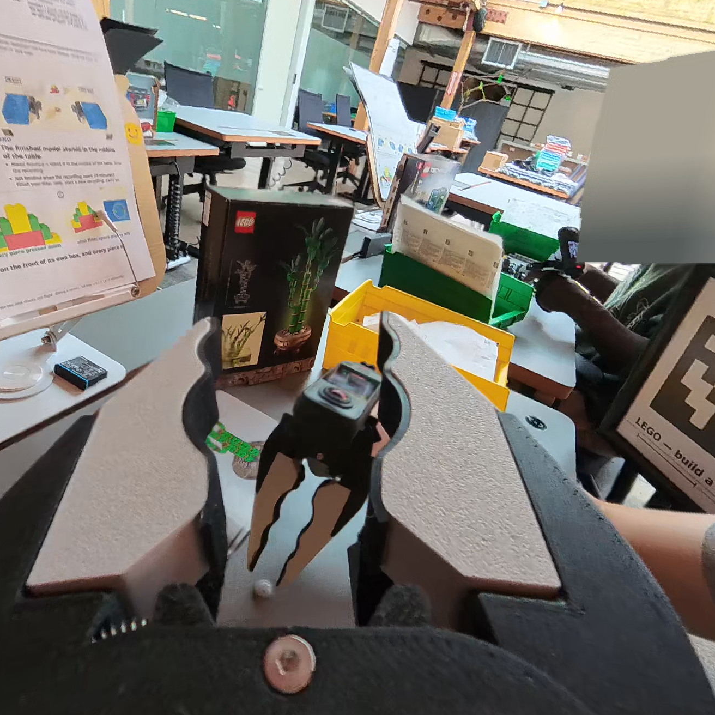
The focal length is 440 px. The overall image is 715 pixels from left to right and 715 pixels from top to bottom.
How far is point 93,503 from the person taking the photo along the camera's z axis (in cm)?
6.8

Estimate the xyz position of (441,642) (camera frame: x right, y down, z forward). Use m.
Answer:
(0.009, 0.034, 0.054)

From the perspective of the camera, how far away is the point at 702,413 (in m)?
0.644

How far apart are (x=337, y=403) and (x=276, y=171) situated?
15.192 feet

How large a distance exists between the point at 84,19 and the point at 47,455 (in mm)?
539

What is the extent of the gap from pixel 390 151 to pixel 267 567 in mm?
1399

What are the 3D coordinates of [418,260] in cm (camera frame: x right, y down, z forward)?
(12.5, -21.5, 98.7)

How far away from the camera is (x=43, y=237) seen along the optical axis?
0.396 metres

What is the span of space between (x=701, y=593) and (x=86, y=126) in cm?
69.1

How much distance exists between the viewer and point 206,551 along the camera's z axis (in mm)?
71

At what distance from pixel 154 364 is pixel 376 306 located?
2.522 ft

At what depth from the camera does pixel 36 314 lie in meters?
0.390

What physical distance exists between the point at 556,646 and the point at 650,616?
1.5cm

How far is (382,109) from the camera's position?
1471 millimetres

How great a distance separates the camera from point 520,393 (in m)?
0.943

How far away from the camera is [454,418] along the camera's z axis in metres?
0.094

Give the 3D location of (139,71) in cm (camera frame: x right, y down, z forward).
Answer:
(-230.6, -301.5, 434.1)

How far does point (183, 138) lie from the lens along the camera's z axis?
227.8cm
